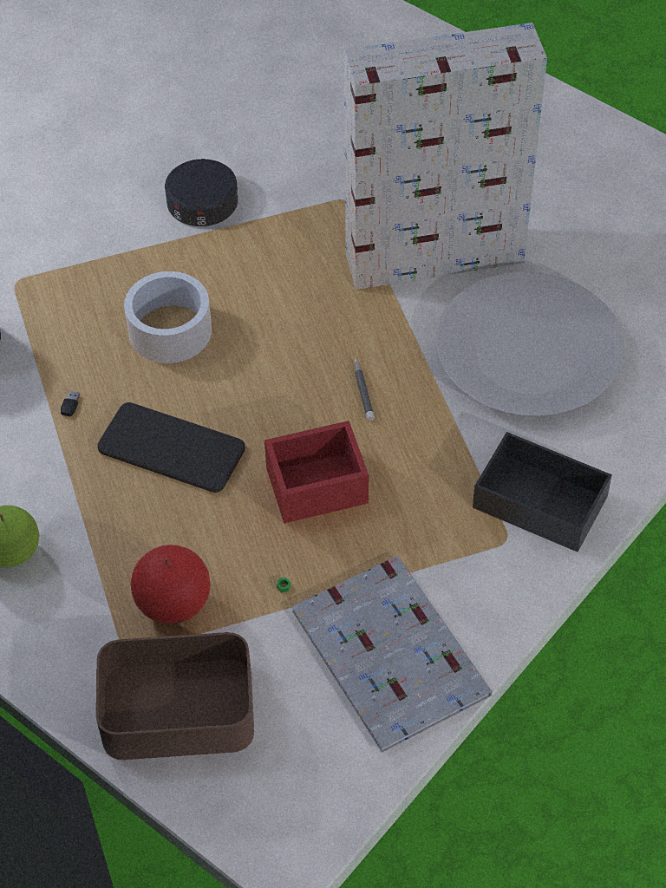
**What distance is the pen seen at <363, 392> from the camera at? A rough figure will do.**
Approximately 1.9 metres.

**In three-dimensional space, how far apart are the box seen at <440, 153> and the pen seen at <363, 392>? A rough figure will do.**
It comes to 0.3 metres.

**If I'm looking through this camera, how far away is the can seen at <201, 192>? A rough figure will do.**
Roughly 2.0 metres from the viewpoint.

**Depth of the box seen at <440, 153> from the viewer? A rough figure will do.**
Roughly 1.8 metres from the viewpoint.

